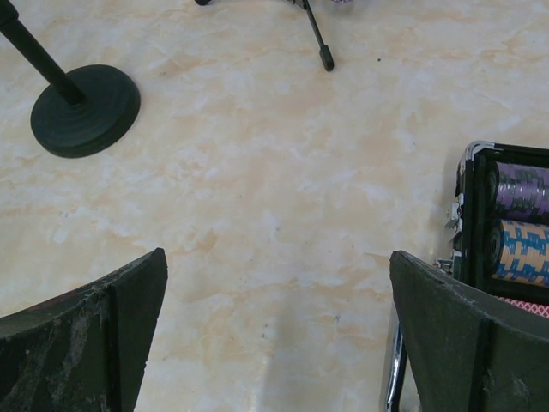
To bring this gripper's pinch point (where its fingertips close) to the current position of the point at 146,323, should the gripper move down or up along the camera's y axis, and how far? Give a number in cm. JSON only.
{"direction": "down", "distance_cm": 1.8}

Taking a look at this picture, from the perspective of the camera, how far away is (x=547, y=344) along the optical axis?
6.0 centimetres

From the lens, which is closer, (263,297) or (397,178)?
(263,297)

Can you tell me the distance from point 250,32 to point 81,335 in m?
0.39

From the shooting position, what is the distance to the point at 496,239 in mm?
227

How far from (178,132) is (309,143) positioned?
12.6cm

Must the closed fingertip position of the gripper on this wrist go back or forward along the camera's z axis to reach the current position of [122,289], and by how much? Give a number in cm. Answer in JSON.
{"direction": "back", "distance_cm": 4.1}

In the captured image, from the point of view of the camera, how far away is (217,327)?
27.2cm

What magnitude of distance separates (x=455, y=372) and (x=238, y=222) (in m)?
0.23

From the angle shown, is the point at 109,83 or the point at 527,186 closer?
the point at 527,186

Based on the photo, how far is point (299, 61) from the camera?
374 millimetres

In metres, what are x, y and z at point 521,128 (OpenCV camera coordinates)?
(0.208, -0.065, 0.302)

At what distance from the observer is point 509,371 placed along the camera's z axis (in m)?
0.07

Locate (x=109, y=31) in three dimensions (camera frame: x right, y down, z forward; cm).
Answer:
(-19.5, -20.7, 44.3)

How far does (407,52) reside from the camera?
14.07 inches

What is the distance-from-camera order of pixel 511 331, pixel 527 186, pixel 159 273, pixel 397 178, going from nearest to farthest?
pixel 511 331, pixel 159 273, pixel 527 186, pixel 397 178

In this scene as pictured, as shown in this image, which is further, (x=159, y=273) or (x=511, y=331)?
(x=159, y=273)

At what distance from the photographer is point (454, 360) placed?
0.302 ft

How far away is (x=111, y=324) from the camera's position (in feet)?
0.34

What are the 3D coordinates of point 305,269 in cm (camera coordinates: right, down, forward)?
(2.4, 4.8, 28.1)

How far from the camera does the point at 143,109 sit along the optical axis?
0.38 m

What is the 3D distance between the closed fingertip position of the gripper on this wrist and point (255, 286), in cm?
13.8

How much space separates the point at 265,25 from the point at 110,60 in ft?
0.58

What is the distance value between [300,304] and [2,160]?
0.34 metres

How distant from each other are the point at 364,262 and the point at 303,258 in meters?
0.05

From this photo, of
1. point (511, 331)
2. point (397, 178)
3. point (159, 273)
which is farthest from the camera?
point (397, 178)

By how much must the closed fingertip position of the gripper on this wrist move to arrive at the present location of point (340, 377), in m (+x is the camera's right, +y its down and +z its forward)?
(0.042, 0.093, 0.096)
